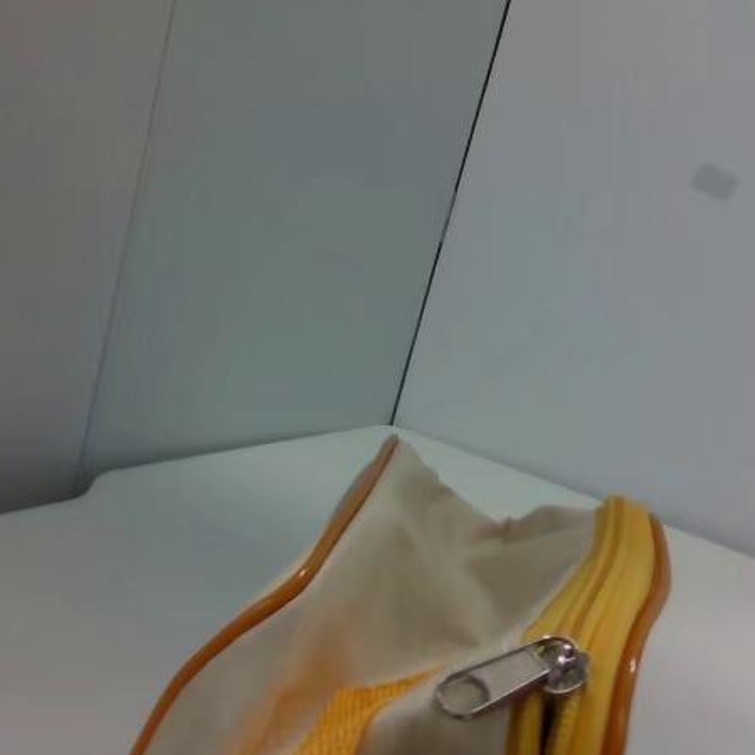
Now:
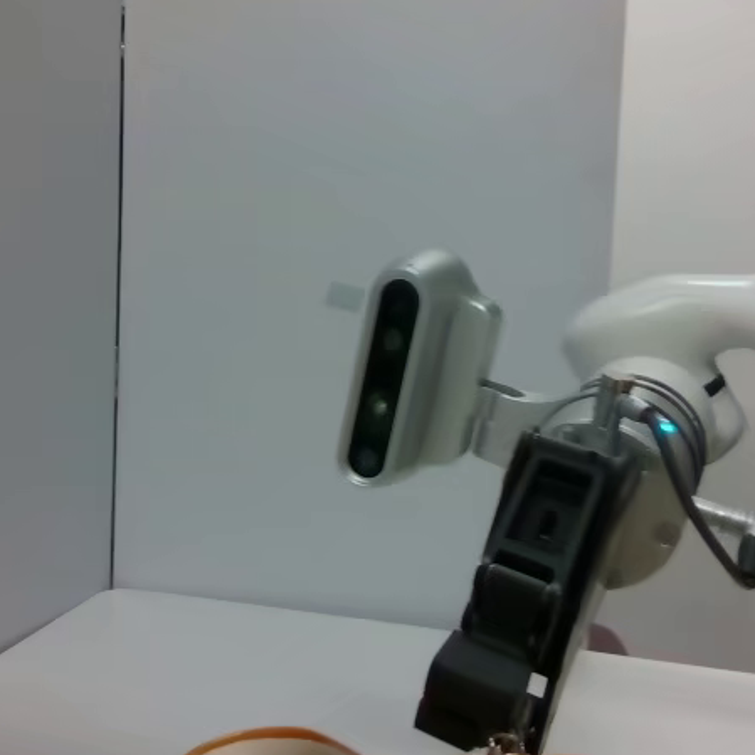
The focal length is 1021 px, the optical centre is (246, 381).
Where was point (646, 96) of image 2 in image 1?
out of view
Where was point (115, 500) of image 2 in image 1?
[415, 342]
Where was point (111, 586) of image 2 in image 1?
[390, 422]
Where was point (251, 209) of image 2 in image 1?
[634, 71]
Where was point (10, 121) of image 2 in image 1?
out of view
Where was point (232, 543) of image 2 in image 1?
[522, 410]
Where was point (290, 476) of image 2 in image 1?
[600, 356]
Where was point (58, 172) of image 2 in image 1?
out of view
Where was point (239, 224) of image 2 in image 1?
[617, 85]
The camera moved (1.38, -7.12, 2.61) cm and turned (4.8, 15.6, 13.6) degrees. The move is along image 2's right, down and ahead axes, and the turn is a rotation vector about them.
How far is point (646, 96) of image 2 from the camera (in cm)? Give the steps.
Same point in image 1: out of view, so can't triangulate
Depth: about 145.0 cm
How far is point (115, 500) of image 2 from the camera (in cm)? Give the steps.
Same point in image 1: (415, 342)
Lens distortion: small
Without the rotation = (415, 342) rotated by (-4.8, -15.6, -13.6) degrees = (134, 422)
Disparity in y = 422 - 500 = -78 px
Pixels from centre = 422 - 381 = 41 px
Depth = (focal length * move down - pixels from centre * move ahead) / disparity = (1021 * (-7.12) - 41 * 2.61) / (-78) = (-7269.52 - 107.01) / (-78) = -7376.53 / (-78) = 94.6 cm
